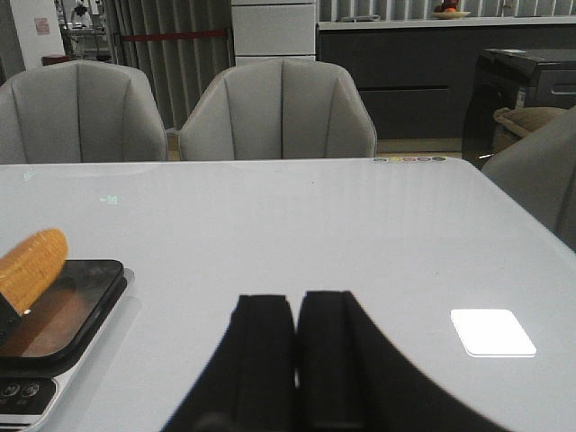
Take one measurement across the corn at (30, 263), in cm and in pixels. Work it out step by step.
Real size ≈ 4.4 cm
Edge pixels: (14, 248), (51, 284)
Size in the image = √((51 − 14)² + (284 − 248)²) = 52 px
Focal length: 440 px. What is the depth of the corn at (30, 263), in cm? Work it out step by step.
Depth = focal length × real size ÷ size in the image = 440 × 4.4 ÷ 52 = 37.2 cm
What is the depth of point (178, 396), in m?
0.34
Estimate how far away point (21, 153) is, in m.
1.12
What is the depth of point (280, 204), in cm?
67.5
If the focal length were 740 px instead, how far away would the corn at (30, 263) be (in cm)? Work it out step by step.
Depth = focal length × real size ÷ size in the image = 740 × 4.4 ÷ 52 = 62.6 cm
